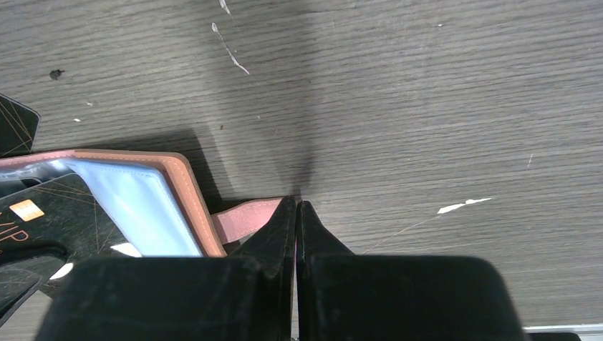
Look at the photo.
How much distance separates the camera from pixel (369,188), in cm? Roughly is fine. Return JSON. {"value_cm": 15}
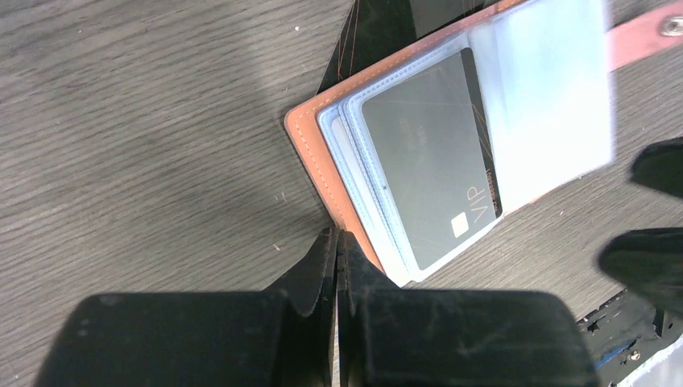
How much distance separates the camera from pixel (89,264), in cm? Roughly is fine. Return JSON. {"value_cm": 12}
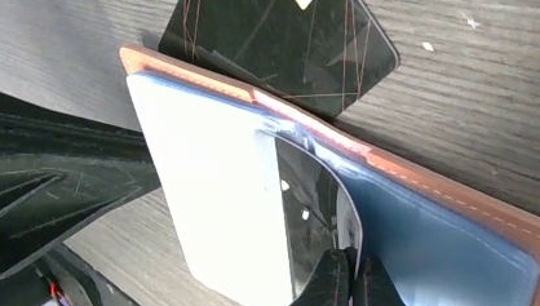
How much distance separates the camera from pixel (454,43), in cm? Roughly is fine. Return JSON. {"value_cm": 10}
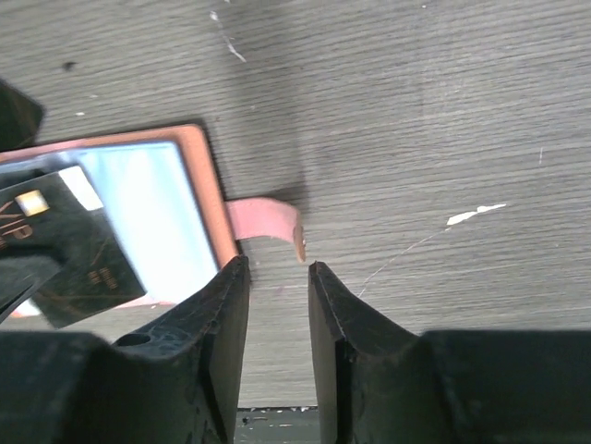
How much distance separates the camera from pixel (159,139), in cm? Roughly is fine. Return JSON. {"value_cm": 18}
